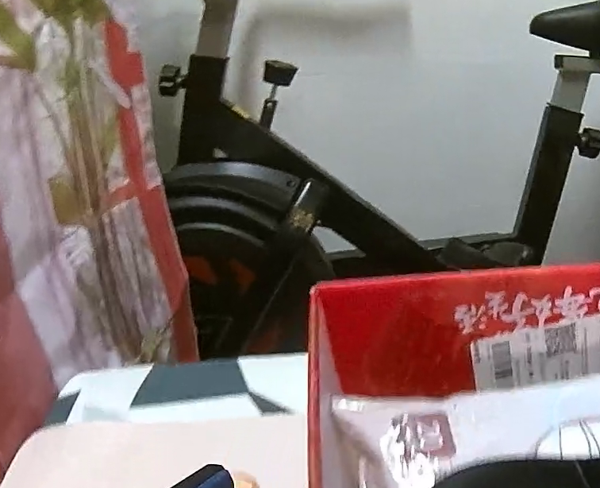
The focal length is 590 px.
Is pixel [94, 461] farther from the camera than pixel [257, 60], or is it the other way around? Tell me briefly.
Between pixel [94, 461] and pixel [257, 60], the one lying at greater depth is pixel [257, 60].
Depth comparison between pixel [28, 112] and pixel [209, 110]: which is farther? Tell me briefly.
Of pixel [28, 112] and pixel [209, 110], the one sitting further away is pixel [209, 110].
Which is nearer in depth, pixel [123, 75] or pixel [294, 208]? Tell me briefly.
In the comparison between pixel [123, 75] and pixel [294, 208], the closer to the camera is pixel [123, 75].
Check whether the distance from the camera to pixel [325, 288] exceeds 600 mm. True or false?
False.
